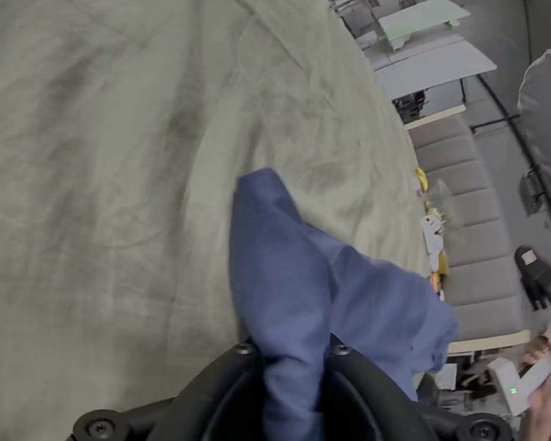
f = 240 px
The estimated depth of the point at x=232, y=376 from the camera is 69 mm.
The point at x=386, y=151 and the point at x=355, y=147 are 235 mm apart.
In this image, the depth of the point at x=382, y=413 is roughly 48 mm.
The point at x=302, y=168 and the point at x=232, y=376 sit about 138 mm from each other.
